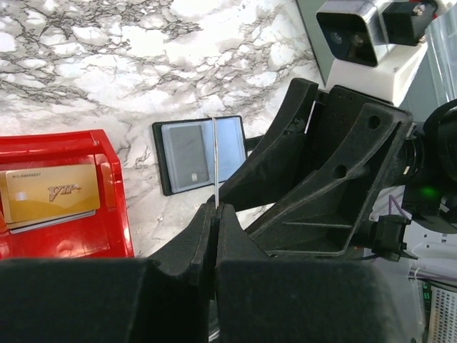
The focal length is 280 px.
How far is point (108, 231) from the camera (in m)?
0.354
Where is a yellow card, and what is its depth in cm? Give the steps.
Pixel: (50, 192)
Edge pixels: (47, 167), (52, 217)
Apparent size = √((52 - 47)² + (217 - 167)²) = 50 px
Actual size ≈ 5.5 cm
Depth = focal length · actual size / apparent size = 280 · 5.5 / 50 = 30.8 cm
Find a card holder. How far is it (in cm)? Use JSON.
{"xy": [184, 143], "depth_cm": 40.4}
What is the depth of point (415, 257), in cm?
51.0
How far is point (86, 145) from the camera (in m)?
0.306
